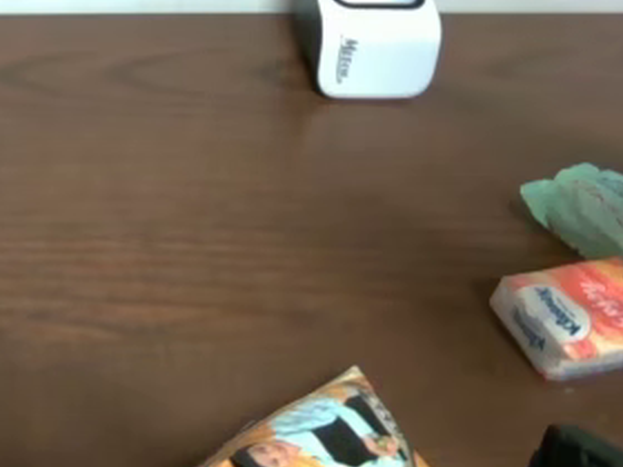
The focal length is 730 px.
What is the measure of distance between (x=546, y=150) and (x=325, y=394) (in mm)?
306

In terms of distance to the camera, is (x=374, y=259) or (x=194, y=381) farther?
(x=374, y=259)

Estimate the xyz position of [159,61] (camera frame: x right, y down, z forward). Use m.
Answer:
(-0.117, -0.132, 0.539)

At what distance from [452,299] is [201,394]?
0.15m

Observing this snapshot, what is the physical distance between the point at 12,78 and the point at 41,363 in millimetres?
255

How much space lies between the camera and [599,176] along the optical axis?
18.20 inches

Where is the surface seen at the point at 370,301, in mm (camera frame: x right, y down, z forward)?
(29, 36, 397)

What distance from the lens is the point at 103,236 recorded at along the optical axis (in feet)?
1.29

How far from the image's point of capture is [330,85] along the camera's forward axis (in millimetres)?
526

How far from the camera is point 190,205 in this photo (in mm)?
426

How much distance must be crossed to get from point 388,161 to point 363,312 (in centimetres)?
13.8

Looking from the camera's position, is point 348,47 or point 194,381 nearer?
point 194,381

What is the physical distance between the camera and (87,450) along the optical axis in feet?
0.98

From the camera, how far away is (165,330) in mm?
354

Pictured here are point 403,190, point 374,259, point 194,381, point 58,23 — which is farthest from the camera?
point 58,23

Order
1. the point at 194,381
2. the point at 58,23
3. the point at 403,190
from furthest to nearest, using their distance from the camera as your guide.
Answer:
the point at 58,23
the point at 403,190
the point at 194,381

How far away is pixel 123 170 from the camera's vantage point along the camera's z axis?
437 millimetres

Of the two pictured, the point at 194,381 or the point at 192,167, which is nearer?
the point at 194,381

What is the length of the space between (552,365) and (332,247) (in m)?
0.13

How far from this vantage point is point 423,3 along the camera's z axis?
0.53 meters

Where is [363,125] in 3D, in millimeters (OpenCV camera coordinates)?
(34, -76, 521)

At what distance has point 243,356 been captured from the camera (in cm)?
35.3

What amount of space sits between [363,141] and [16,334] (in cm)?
27.2
